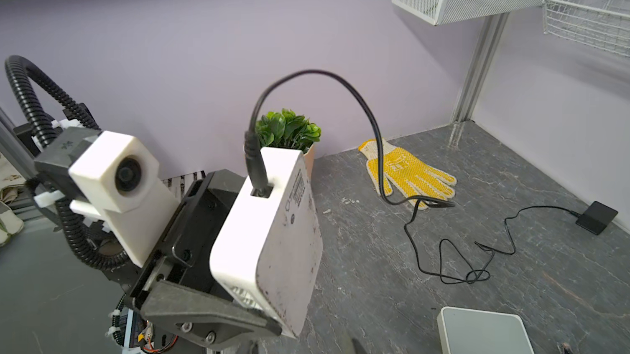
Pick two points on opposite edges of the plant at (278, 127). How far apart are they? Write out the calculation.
Physical size ≈ 11.6 cm
Endpoints: (256, 124), (320, 135)
Apparent size = √((320 − 256)² + (135 − 124)²) = 65 px
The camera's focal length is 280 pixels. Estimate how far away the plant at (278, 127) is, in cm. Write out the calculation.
Depth = focal length × physical size / apparent size = 280 × 11.6 / 65 = 50.0 cm
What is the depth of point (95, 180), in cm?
13.7
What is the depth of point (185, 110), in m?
0.588
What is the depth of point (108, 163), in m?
0.141
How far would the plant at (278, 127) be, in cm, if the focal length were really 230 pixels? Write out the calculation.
Depth = focal length × physical size / apparent size = 230 × 11.6 / 65 = 41.0 cm
